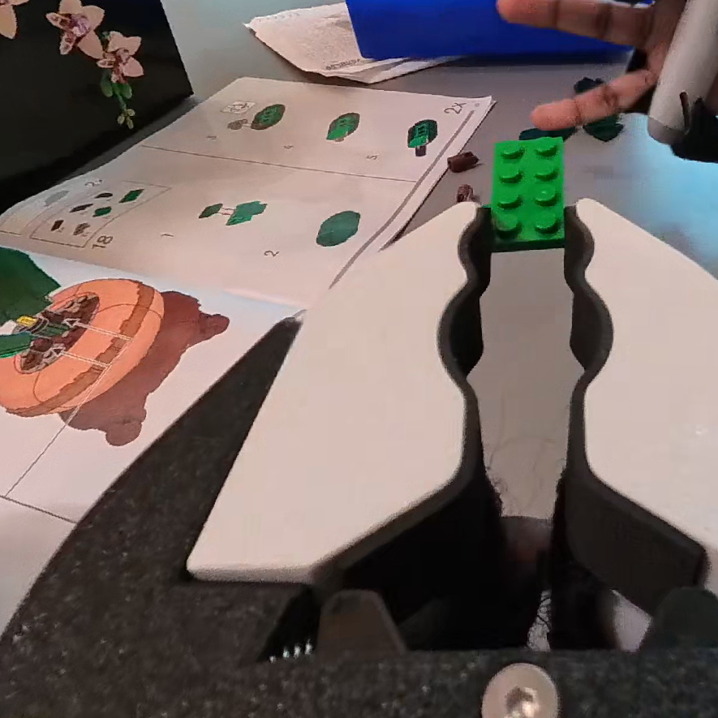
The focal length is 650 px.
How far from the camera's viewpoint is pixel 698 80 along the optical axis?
21.2 cm

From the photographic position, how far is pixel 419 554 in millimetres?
74

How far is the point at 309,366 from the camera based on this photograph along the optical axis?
0.303 feet

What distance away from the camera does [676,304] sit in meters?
0.09

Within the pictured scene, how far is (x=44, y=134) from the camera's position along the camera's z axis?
35.8cm

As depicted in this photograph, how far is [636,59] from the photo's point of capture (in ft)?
0.85

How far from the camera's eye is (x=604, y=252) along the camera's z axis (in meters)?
0.10

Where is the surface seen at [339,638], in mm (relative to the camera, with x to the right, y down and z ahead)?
(0, 24, 64)

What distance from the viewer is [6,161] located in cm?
34.8

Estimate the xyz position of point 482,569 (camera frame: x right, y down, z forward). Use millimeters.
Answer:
(35, 54, 180)

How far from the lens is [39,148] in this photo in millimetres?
358
